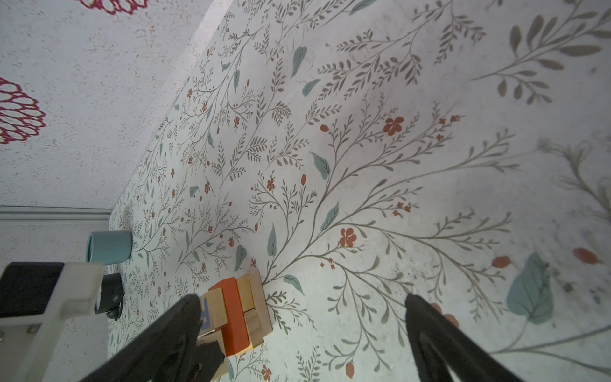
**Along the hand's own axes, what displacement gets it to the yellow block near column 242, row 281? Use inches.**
It's 2.4 inches left, 3.7 inches down and 3.7 inches forward.

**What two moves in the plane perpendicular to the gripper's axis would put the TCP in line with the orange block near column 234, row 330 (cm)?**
It's 6.1 centimetres left and 10.8 centimetres down.

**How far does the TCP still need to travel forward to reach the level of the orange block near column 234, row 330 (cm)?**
Looks like 5.6 centimetres.

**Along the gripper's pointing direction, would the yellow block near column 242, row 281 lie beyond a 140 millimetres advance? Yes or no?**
No

